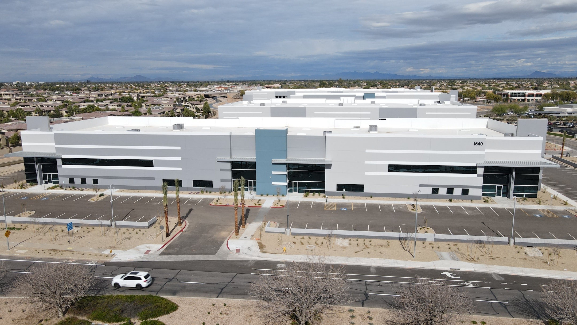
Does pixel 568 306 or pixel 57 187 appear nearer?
pixel 568 306

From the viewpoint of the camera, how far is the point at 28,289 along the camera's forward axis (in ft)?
84.3

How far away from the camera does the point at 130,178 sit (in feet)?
188

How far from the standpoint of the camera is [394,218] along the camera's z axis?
45.2 meters

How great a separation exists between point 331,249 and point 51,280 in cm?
2307

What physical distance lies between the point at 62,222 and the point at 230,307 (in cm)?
2735

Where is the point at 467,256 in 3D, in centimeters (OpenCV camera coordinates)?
(1650, 871, 3572)

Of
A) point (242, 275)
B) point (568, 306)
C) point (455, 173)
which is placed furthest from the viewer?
point (455, 173)

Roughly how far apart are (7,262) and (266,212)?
2629 centimetres

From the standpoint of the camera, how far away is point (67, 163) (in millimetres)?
58406

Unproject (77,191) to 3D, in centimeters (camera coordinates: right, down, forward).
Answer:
(-3115, 423, 5719)

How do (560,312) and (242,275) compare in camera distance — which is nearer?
(560,312)

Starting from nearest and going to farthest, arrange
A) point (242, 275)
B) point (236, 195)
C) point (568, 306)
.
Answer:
point (568, 306) → point (242, 275) → point (236, 195)

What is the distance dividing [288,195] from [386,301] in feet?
88.2

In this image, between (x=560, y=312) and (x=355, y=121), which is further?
(x=355, y=121)

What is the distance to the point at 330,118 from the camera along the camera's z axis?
7038 centimetres

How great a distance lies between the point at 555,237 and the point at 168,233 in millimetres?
40201

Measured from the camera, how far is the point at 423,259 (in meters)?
35.2

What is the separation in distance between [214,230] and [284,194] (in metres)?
14.3

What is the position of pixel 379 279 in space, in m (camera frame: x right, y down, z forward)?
(7.47, 9.58, 31.73)

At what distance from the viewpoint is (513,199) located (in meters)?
51.9

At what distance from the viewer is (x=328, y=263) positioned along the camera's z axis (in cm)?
3447

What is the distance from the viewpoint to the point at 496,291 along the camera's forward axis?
97.7ft
